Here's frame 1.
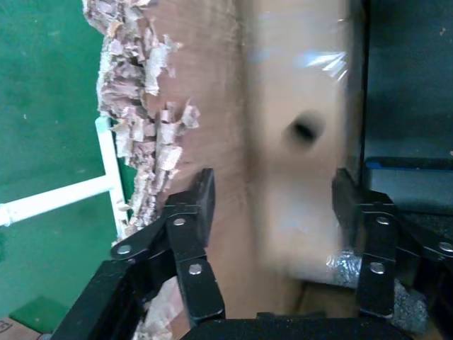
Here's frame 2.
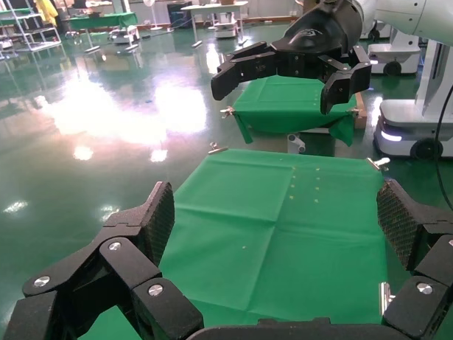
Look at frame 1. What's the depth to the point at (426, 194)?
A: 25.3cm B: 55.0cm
A
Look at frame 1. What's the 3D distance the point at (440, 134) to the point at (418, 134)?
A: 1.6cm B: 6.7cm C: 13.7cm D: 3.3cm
A
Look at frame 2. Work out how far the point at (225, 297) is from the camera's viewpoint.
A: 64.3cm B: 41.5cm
A
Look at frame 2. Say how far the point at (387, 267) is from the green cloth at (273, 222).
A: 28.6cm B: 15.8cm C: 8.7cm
A
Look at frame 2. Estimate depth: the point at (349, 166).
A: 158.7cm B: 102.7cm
B
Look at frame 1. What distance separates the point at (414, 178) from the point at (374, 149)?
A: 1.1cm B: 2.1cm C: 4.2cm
C
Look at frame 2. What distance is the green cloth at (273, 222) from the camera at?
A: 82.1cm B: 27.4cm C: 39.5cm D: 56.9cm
A
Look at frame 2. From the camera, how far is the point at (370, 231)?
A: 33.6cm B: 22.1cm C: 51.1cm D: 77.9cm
D
